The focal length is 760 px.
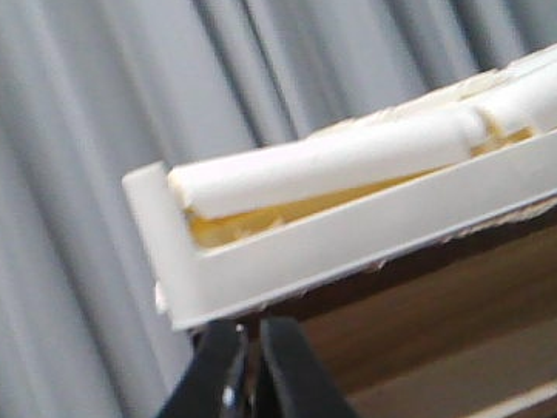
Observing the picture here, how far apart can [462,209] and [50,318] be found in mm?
595

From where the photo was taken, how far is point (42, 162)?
0.856 meters

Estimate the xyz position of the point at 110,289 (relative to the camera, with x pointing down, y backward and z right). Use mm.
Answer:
(89, -851, -188)

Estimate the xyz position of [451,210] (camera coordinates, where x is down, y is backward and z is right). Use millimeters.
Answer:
(0, -341, 76)

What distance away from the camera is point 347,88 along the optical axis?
0.904m

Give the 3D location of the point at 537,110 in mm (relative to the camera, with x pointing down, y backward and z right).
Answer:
(-46, -353, 119)

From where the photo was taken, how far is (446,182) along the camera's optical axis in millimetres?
342

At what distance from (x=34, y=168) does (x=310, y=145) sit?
0.593m

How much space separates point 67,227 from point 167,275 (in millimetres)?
561

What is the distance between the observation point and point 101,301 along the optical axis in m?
0.855

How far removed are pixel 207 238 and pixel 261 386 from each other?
0.781 ft

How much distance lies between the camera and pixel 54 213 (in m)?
0.861

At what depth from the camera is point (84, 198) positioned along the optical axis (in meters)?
0.845

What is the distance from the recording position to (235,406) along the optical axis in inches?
3.42

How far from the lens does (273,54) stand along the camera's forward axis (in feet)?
2.840

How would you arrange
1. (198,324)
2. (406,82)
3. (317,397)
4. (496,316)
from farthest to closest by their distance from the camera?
(406,82), (496,316), (198,324), (317,397)

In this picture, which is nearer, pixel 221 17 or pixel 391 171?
pixel 391 171

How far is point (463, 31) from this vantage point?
949 millimetres

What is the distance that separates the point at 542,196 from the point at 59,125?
0.617m

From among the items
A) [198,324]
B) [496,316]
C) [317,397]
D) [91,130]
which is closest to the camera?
[317,397]

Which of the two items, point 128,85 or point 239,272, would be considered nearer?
point 239,272

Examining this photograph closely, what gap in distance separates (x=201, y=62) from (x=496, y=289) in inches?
20.39

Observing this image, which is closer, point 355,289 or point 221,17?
point 355,289
